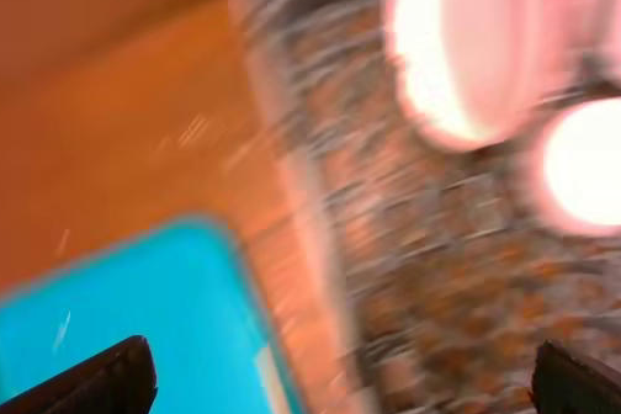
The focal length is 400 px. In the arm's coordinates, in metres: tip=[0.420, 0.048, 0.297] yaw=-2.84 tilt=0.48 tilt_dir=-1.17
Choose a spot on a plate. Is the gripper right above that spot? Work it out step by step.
Plate: pixel (463, 54)
Going straight down, the gripper lands at: (359, 265)
Error right in the picture ≈ 0.085 m
Error up in the picture ≈ 0.175 m
Picture right, in the arm's axes = (cos(yaw), sin(yaw)) = (cos(-2.84), sin(-2.84)) = (-0.955, -0.297)
Picture up, in the arm's axes = (-sin(yaw), cos(yaw)) = (0.297, -0.955)
Move = error right × picture right + error up × picture up = 0.085 × (-0.955, -0.297) + 0.175 × (0.297, -0.955) = (-0.029, -0.192) m
New position = tip + move = (0.420, 0.048) + (-0.029, -0.192) = (0.391, -0.144) m
Distance to move = √((-0.029)² + (-0.192)²) = 0.194 m
Lined up (within 0.02 m)? 0.194 ≥ 0.02, so no
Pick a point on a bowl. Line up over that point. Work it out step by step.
Bowl: pixel (619, 159)
Going straight down, the gripper lands at: (359, 265)
Error right in the picture ≈ 0.197 m
Error up in the picture ≈ 0.087 m
Picture right, in the arm's axes = (cos(yaw), sin(yaw)) = (cos(-2.84), sin(-2.84)) = (-0.955, -0.297)
Picture up, in the arm's axes = (-sin(yaw), cos(yaw)) = (0.297, -0.955)
Move = error right × picture right + error up × picture up = 0.197 × (-0.955, -0.297) + 0.087 × (0.297, -0.955) = (-0.162, -0.142) m
New position = tip + move = (0.420, 0.048) + (-0.162, -0.142) = (0.258, -0.094) m
Distance to move = √((-0.162)² + (-0.142)²) = 0.215 m
Lined up already (within 0.02 m)? 0.215 ≥ 0.02, so no
